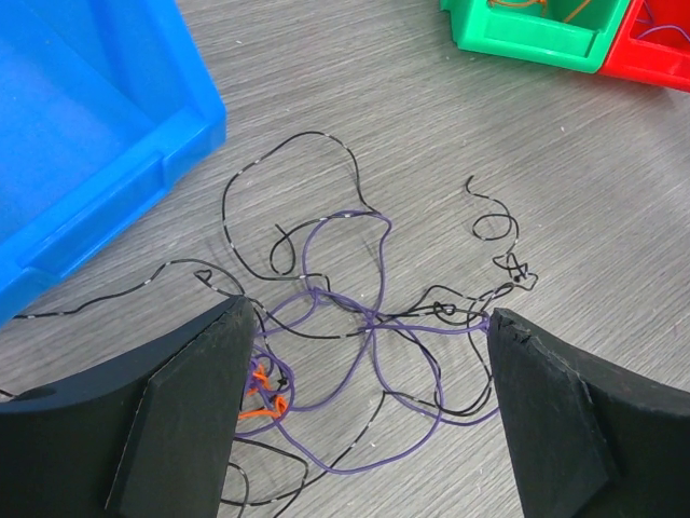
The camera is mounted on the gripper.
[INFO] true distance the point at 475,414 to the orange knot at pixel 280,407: 0.118m
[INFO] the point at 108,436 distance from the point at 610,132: 0.417m
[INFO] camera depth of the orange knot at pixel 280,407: 0.255m
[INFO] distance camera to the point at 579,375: 0.085m
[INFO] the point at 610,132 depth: 0.372m
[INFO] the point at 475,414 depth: 0.279m
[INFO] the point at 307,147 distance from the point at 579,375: 0.246m
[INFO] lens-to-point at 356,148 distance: 0.310m
